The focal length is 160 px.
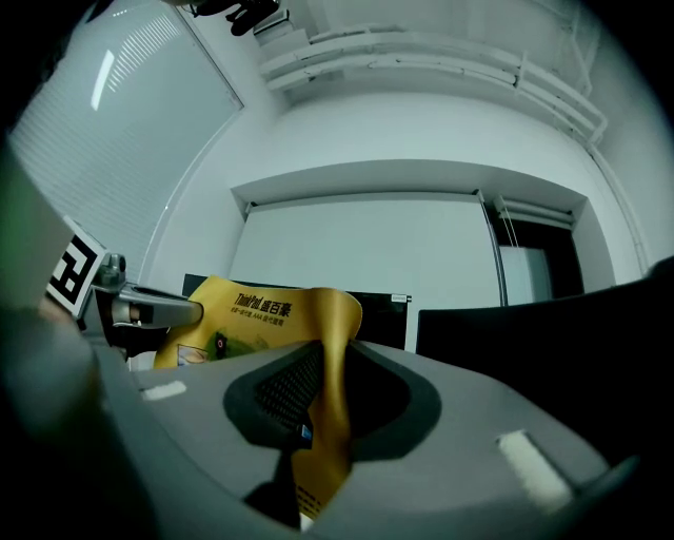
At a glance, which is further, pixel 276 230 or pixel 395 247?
pixel 276 230

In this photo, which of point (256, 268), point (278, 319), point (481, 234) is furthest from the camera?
point (256, 268)

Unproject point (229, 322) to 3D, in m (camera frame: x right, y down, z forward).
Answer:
(-0.124, 0.064, 0.156)

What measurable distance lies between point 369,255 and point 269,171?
0.67 m

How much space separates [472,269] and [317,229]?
66.4 cm

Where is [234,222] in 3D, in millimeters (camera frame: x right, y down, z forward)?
(-608, -260, 825)

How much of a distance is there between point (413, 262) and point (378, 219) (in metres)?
0.23

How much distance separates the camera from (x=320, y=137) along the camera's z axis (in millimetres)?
730

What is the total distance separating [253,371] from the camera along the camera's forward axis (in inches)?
2.42

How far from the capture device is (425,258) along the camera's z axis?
55.7 cm

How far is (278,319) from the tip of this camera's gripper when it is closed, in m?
0.06

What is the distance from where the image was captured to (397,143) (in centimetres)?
58.1

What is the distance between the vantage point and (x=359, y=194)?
0.72 metres

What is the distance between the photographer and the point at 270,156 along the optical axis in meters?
0.79

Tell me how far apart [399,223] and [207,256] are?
0.93 meters

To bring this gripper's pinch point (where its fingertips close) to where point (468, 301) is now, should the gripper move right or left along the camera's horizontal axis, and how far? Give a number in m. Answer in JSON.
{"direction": "right", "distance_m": 0.477}

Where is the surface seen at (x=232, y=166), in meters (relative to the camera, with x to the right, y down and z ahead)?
(-0.628, -0.597, 0.755)

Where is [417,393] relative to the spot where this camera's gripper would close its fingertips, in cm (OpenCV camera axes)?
(3.8, -0.4, -5.9)

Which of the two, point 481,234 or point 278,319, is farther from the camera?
point 481,234

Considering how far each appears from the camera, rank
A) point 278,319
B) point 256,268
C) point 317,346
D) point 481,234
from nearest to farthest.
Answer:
point 317,346, point 278,319, point 481,234, point 256,268

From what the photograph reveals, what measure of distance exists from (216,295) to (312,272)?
47.9cm

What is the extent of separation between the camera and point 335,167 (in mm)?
625

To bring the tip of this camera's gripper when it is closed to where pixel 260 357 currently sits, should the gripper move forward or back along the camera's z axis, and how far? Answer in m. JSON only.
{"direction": "back", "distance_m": 0.029}

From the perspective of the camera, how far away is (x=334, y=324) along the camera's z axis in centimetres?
10.9

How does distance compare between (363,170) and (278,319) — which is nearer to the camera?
(278,319)

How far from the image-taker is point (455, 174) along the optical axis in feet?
1.76

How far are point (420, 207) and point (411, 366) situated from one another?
0.71 meters
